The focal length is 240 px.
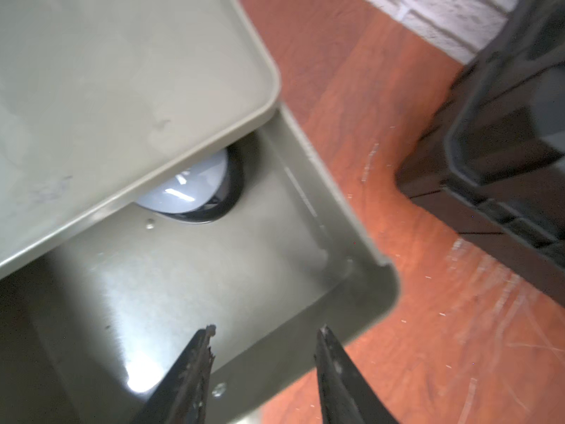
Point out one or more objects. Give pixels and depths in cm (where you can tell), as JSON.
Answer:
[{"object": "grey drawer", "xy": [359, 238]}, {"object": "shiny silver mouse", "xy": [187, 190]}, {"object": "black toolbox", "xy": [524, 146], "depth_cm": 15.7}]

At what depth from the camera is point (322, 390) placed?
0.09 m

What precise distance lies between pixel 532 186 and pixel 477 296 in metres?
0.20

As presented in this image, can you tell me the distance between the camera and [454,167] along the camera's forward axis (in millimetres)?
199

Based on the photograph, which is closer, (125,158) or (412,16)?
(125,158)

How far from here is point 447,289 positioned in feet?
1.01

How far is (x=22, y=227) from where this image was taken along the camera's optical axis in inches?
3.47

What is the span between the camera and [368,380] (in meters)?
0.29

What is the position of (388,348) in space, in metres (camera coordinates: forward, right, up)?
(0.299, 0.126, -0.153)

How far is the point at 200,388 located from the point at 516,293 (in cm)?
39.2

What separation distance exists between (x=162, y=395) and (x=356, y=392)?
0.05 meters

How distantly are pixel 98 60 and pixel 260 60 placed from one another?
0.240ft

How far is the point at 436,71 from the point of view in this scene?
13.29 inches

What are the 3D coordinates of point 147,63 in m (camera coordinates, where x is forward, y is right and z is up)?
(0.101, -0.061, 0.062)

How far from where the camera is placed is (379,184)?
1.037ft

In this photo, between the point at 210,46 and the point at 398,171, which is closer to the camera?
the point at 210,46

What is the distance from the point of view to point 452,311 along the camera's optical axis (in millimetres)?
308

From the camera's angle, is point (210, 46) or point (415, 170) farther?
point (415, 170)
